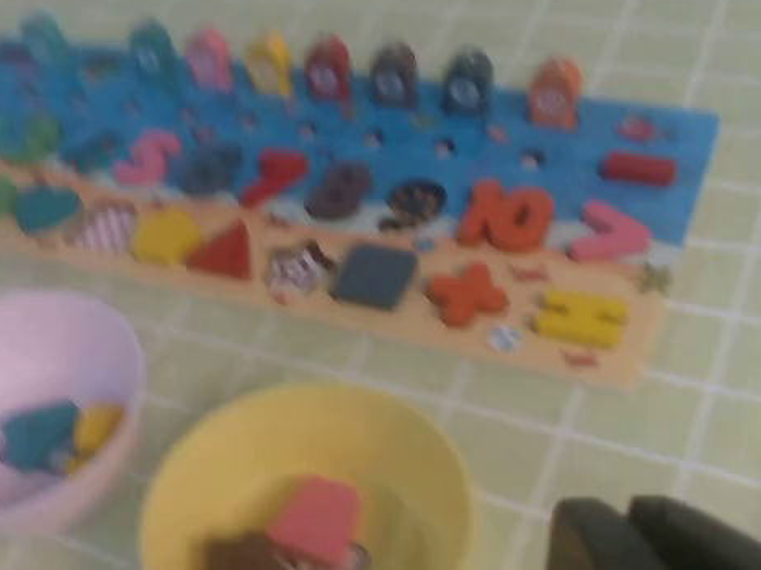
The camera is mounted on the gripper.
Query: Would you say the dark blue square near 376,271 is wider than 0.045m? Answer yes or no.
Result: No.
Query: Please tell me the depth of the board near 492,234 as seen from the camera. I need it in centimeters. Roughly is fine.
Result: 47cm.
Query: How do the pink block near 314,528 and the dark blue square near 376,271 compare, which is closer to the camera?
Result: The pink block.
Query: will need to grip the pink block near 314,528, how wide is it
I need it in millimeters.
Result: 29mm.
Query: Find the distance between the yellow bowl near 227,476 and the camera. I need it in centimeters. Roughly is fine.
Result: 41cm.
